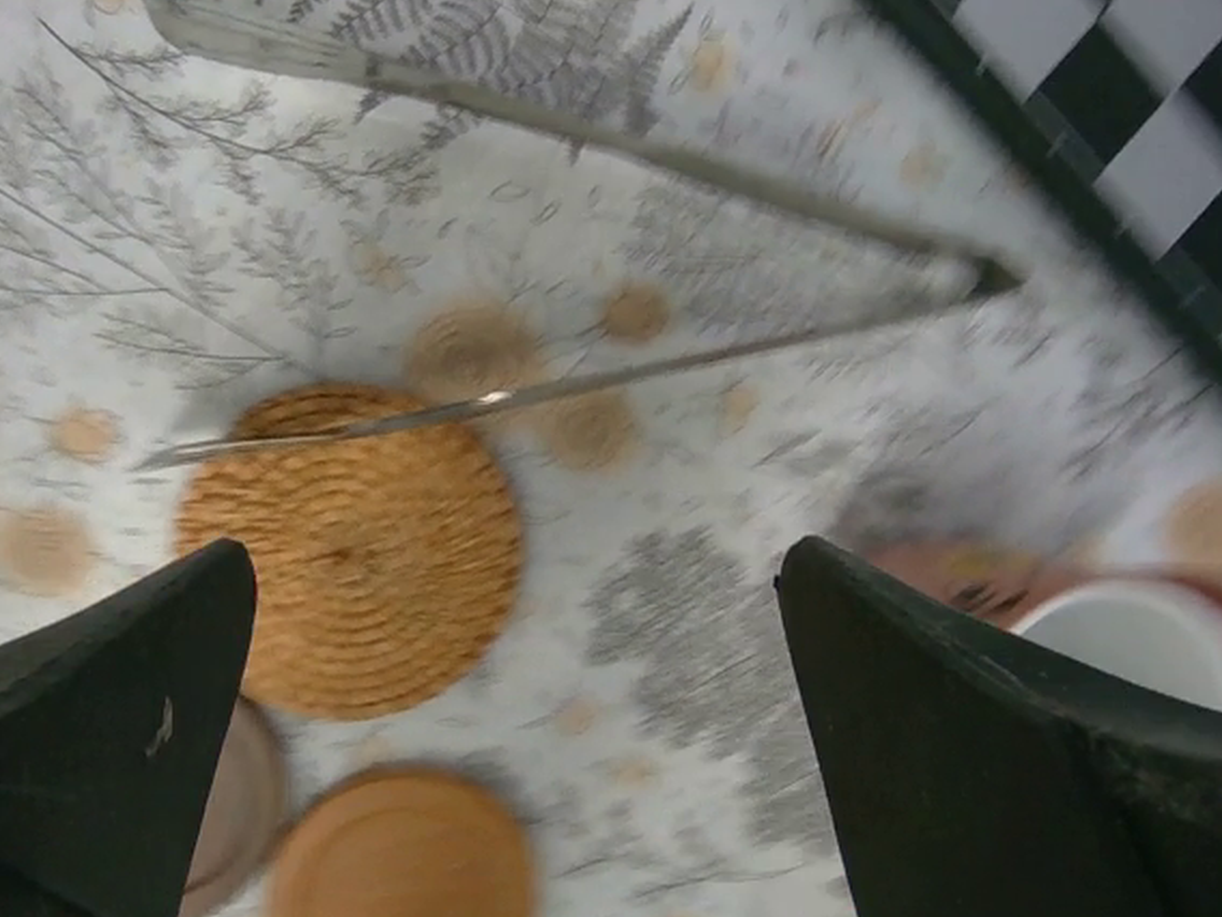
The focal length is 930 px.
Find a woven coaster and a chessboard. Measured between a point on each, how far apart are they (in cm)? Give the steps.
Woven coaster: pixel (375, 526), depth: about 29.1 cm
Chessboard: pixel (1180, 50), depth: about 29.3 cm
Difference across the image: about 29.6 cm
Depth difference = 29.3 - 29.1 = 0.2 cm
Straight-line distance = sqrt(difference across the image^2 + depth difference^2) = sqrt(29.6^2 + 0.2^2) = 29.6 cm
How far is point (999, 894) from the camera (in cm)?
8.1
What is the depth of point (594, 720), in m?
0.32
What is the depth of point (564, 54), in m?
0.28
